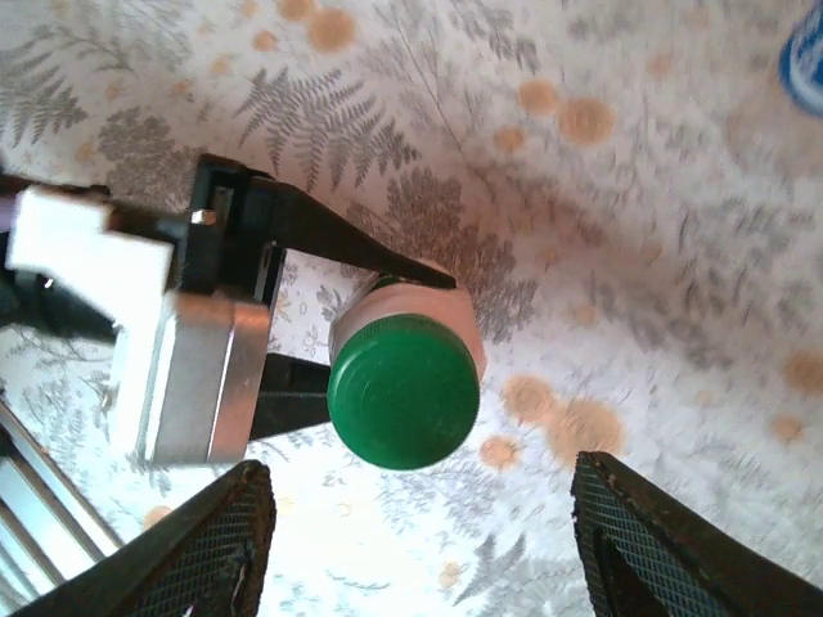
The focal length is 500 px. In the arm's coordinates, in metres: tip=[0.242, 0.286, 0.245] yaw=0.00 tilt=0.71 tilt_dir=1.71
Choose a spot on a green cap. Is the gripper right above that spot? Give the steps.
Green cap: pixel (404, 388)
Going straight down, the gripper lands at: (439, 468)
Error right in the image ≈ -0.007 m
Error up in the image ≈ 0.020 m
Image right, in the arm's axes = (cos(yaw), sin(yaw)) = (cos(0.00), sin(0.00)) = (1.000, 0.000)
Image up, in the arm's axes = (-sin(yaw), cos(yaw)) = (0.000, 1.000)
Move = error right * image right + error up * image up = -0.007 * (1.000, 0.000) + 0.020 * (0.000, 1.000) = (-0.007, 0.020) m
Target = tip + move = (0.242, 0.286) + (-0.007, 0.020) = (0.235, 0.306) m
Distance to move = sqrt((-0.007)^2 + 0.020^2) = 0.021 m
Lined up (within 0.02 m)? 0.021 >= 0.02, so no
